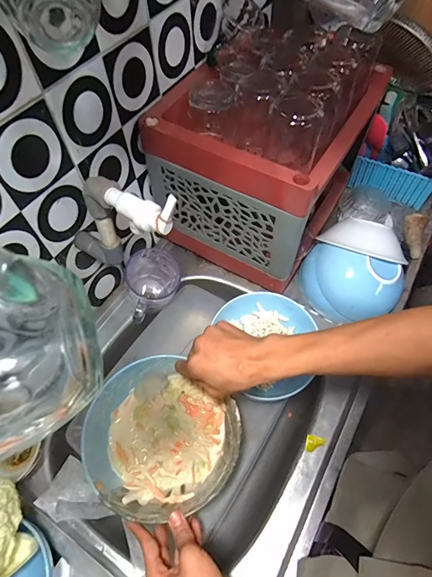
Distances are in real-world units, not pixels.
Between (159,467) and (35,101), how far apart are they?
48.9cm

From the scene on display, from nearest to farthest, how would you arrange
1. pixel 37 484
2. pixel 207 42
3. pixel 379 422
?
1. pixel 37 484
2. pixel 207 42
3. pixel 379 422

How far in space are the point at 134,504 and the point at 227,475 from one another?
12.7 cm

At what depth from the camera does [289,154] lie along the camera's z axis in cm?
54.4

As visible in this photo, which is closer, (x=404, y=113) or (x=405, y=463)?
(x=405, y=463)

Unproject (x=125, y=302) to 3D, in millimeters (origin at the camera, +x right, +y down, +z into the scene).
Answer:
(-181, 28, 697)

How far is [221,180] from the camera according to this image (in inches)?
20.64

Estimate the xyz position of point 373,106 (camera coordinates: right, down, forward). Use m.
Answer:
(0.282, -0.325, 0.627)

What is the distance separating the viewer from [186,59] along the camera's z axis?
57.3 cm

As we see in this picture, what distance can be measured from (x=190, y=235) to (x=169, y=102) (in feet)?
0.764

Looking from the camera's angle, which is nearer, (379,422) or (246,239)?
(246,239)

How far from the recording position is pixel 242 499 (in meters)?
0.598

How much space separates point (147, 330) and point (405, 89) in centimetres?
65.2

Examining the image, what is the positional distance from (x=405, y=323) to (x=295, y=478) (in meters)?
0.324

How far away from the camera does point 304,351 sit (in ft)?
1.228

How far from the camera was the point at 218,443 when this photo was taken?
0.504 metres

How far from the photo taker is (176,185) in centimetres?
59.6

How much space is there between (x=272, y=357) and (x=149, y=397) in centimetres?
21.9

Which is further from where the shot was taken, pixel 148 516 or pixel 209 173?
pixel 209 173

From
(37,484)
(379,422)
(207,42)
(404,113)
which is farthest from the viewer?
(379,422)

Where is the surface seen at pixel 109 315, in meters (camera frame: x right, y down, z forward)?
(-0.209, 0.053, 0.688)

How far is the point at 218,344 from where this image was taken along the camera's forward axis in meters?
0.400

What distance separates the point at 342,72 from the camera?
1.650 ft
